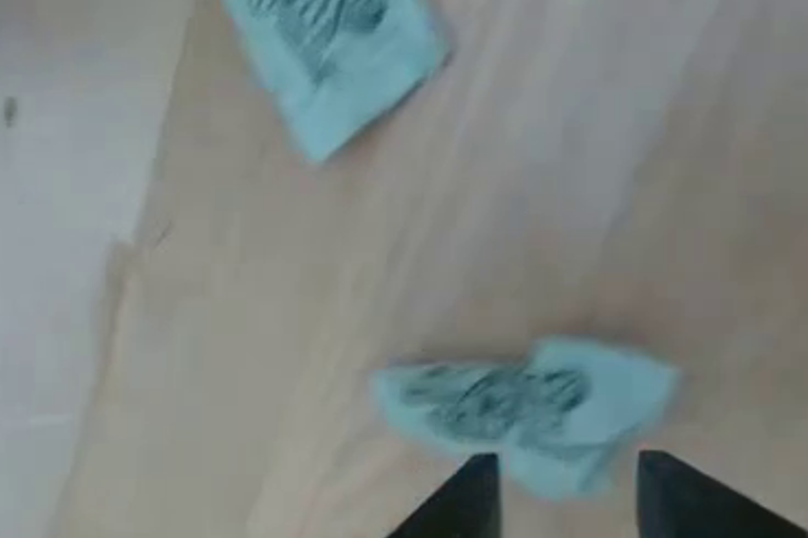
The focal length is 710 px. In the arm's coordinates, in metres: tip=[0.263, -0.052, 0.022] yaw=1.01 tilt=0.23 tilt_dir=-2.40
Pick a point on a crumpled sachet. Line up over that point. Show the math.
Crumpled sachet: at (525, 405)
Where the gripper would land: (585, 399)
Error right in the picture ≈ -0.013 m
Error up in the picture ≈ -0.002 m
Picture right, in the arm's axes = (cos(yaw), sin(yaw)) = (cos(1.01), sin(1.01)) = (0.532, 0.847)
Picture up, in the arm's axes = (-sin(yaw), cos(yaw)) = (-0.847, 0.532)
Move = error right × picture right + error up × picture up = -0.013 × (0.532, 0.847) + (-0.002) × (-0.847, 0.532) = (-0.005, -0.012) m
New position = tip + move = (0.263, -0.052) + (-0.005, -0.012) = (0.258, -0.064) m
Length of the move = √((-0.005)² + (-0.012)²) = 0.013 m
Lined up already (within 0.02 m)? 0.013 < 0.02, so yes
